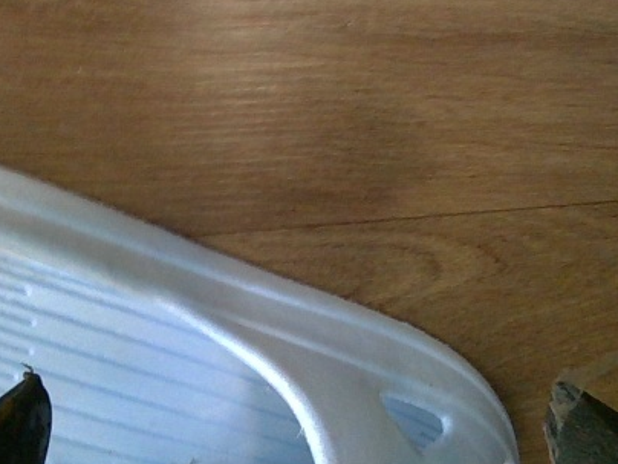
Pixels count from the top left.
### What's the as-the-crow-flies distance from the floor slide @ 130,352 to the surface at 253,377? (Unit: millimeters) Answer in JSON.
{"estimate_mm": 34}

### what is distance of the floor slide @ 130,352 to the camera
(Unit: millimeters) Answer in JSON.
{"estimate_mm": 145}

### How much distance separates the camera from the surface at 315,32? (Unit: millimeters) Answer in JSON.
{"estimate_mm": 131}

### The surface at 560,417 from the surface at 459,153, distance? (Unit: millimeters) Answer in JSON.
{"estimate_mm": 74}

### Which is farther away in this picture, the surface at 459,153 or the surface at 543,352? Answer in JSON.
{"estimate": "surface at 543,352"}

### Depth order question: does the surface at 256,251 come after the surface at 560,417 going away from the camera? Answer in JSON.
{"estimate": true}

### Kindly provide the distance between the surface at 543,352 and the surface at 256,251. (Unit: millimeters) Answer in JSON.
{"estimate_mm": 102}

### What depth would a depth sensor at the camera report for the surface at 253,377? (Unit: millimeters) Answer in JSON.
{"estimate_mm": 162}

